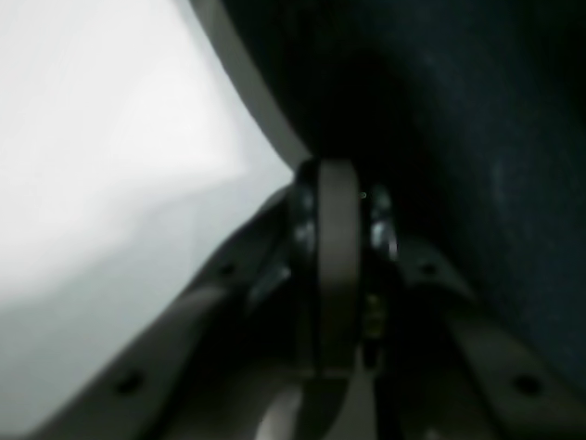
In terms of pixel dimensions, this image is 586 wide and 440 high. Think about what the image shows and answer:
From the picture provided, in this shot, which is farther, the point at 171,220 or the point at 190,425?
the point at 171,220

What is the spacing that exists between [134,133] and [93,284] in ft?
0.10

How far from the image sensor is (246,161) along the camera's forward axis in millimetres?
113

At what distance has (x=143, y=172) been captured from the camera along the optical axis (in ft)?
0.36

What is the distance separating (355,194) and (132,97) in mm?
52

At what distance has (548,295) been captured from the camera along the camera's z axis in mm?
130

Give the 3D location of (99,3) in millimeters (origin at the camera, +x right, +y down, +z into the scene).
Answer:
(-41, -46, 109)

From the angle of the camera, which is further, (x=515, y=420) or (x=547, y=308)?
(x=547, y=308)

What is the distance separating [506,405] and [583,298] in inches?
3.61

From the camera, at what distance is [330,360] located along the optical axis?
101 millimetres

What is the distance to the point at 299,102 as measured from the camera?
11.9 centimetres

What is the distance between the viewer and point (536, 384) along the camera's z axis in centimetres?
6.3

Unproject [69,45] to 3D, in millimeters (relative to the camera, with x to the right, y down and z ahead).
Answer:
(-46, -36, 107)

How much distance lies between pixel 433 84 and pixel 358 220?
4.4 cm

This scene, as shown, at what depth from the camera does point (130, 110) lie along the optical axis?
4.28 inches

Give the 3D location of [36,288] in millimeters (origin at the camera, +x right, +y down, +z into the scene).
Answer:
(-50, 13, 103)

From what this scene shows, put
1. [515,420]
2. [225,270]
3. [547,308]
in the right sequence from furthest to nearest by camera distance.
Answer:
[547,308] > [225,270] > [515,420]

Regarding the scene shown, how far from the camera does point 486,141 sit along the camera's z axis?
0.12m

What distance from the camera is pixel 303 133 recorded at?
11.9 cm

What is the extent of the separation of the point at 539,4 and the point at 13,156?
0.440ft

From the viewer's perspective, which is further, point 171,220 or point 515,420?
point 171,220

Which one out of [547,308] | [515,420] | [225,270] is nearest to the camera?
[515,420]

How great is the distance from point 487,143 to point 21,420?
0.12 metres
